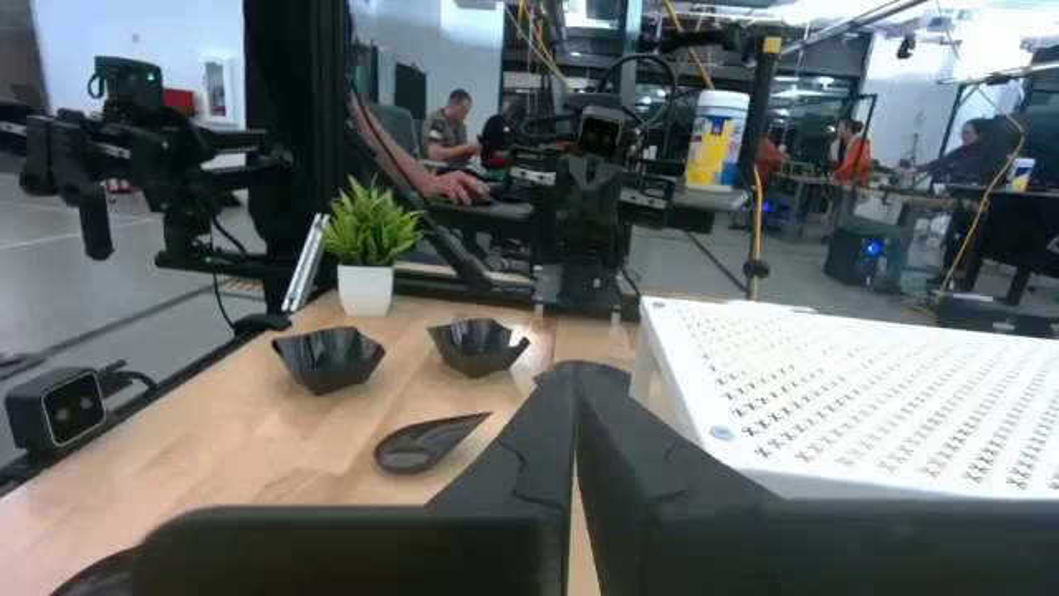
Any idea how wide the glossy black polygonal mini plate located at [333, 356] is? Answer in inches.

3.4 inches

How far into the scene is the glossy black polygonal mini plate located at [333, 356], counting from the camera? Answer in inches.

19.6 inches

